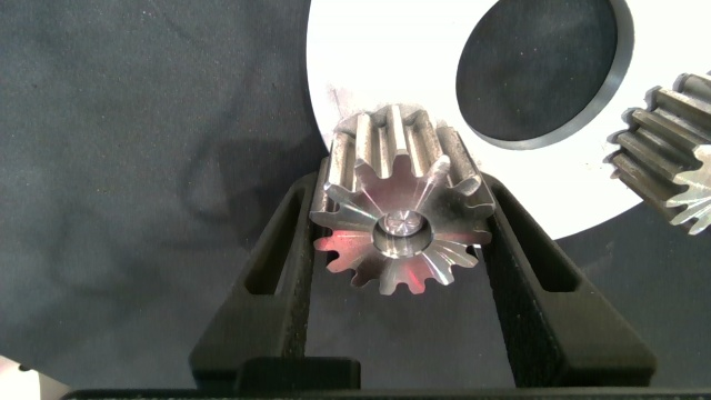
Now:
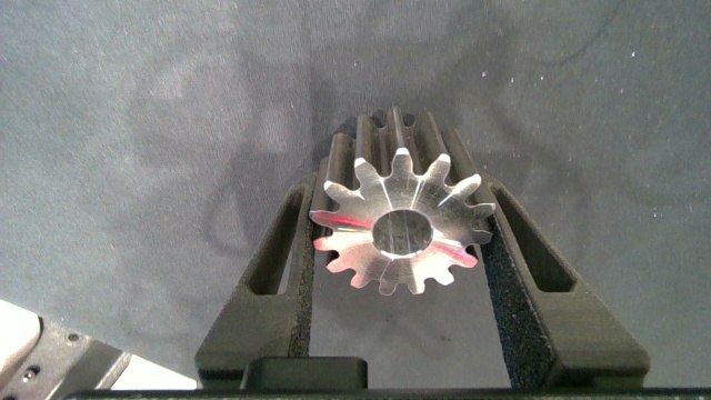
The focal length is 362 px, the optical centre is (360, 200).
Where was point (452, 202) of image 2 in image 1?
moved
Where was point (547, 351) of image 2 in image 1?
on the gripper
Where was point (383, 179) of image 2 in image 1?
moved
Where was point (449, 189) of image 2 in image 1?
moved
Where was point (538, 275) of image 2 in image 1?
on the gripper
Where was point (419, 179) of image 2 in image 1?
moved
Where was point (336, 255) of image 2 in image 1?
on the gripper
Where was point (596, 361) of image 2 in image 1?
on the gripper
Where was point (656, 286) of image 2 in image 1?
out of view
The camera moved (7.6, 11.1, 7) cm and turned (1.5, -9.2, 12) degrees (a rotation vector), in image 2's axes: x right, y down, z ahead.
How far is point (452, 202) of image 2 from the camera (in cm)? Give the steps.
Same point in image 1: it moved, so can't triangulate
Estimated depth ~ 9.4 cm
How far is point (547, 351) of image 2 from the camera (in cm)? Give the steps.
Same point in image 1: it moves with the camera, so can't triangulate
Estimated depth ~ 6.6 cm
